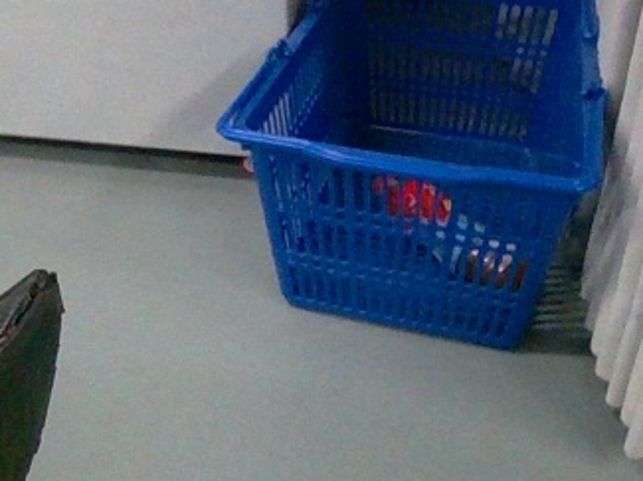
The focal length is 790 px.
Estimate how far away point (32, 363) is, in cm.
9.1
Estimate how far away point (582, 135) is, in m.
0.704
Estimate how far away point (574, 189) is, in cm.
61.5
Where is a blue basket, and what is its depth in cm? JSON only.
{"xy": [418, 127], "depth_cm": 108.4}
